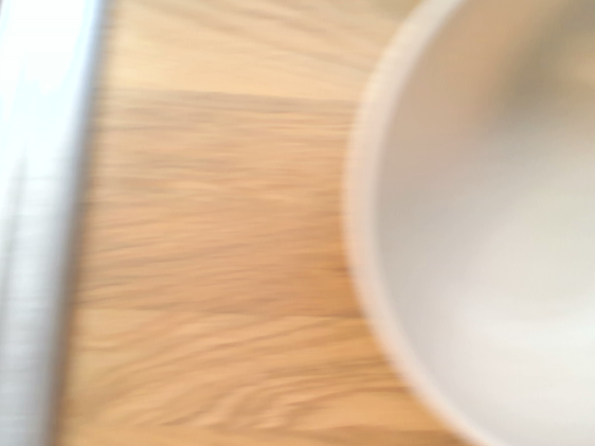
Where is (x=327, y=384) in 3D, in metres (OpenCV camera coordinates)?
(0.014, 0.074, 0.295)

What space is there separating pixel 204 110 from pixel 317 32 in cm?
6.6

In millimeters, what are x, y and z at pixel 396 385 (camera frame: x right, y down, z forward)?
(45, 74, 297)

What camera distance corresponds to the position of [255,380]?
29.3 cm

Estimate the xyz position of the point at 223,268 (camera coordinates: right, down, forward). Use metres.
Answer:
(-0.034, 0.021, 0.295)

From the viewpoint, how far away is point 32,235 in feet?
0.93

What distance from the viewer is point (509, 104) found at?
290 millimetres

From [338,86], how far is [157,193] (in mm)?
99

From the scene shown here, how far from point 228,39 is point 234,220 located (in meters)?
0.09

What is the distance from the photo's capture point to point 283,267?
0.30 metres

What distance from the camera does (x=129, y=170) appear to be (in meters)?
0.29

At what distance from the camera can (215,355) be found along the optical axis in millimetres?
292

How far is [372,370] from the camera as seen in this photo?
29.7 centimetres

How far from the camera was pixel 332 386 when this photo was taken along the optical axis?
0.968 feet

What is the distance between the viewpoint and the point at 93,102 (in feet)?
0.96

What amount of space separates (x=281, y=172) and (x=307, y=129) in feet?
0.08

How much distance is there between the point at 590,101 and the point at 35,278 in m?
0.26

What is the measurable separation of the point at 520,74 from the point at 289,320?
5.91 inches
